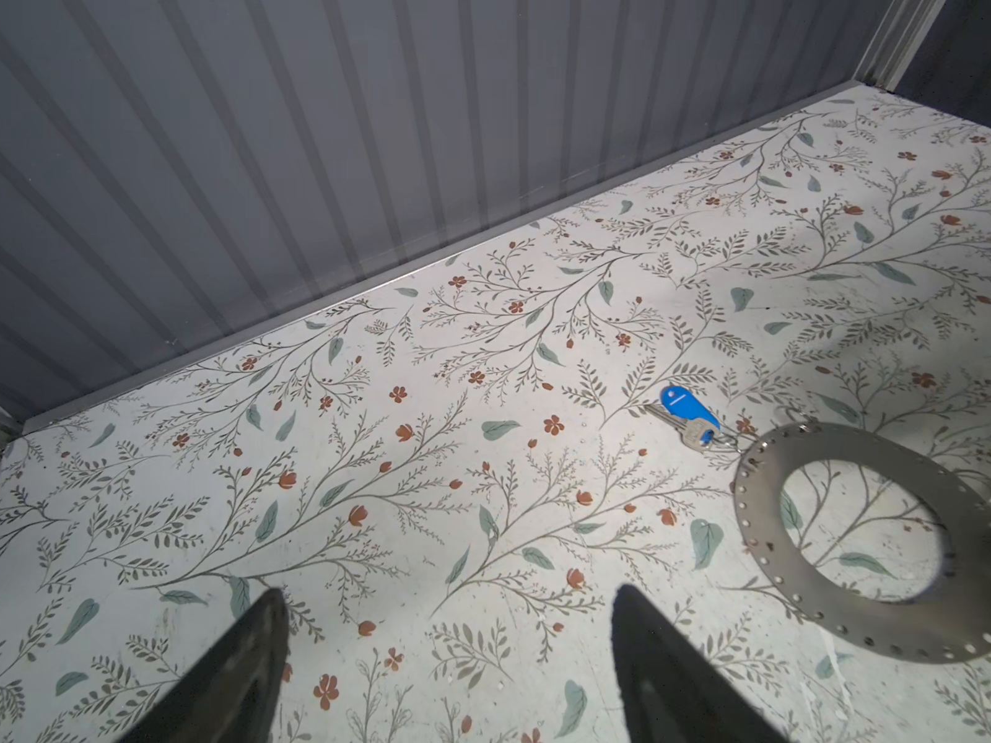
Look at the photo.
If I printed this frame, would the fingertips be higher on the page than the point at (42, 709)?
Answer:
yes
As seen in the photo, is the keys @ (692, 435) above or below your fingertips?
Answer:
above
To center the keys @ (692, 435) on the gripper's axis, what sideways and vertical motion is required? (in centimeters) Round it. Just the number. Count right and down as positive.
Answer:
(19, 10)
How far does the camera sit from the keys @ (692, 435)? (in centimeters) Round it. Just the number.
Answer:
32
